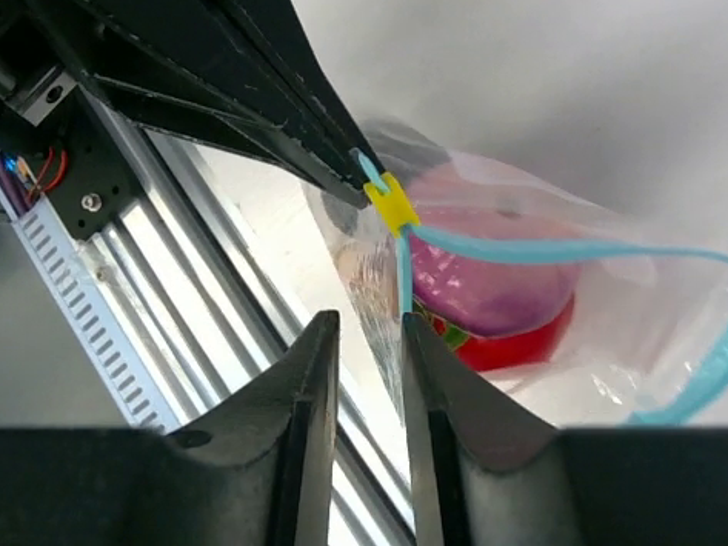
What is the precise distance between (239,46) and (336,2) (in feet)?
0.927

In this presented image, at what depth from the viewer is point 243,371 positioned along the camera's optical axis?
42.5 cm

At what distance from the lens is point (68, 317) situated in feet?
1.548

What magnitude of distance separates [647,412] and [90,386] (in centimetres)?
39.3

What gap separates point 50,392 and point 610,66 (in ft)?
1.534

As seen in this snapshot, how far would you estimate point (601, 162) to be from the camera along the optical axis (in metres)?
0.341

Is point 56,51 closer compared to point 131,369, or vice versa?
point 56,51

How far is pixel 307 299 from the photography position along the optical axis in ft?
1.335

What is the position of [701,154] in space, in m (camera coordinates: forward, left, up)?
(0.324, -0.186, 0.065)

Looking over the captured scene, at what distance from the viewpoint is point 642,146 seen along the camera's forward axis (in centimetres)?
33.3

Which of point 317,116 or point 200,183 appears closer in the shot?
point 317,116

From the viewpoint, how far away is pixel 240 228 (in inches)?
16.53

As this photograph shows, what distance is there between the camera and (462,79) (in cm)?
36.3

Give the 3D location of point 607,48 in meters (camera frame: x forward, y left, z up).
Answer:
(0.336, -0.139, 0.129)

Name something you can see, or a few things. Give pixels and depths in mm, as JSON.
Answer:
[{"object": "bag", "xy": [601, 292], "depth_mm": 344}]

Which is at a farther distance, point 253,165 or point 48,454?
point 253,165

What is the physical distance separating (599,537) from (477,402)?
0.059 metres

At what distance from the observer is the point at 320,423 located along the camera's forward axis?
8.1cm
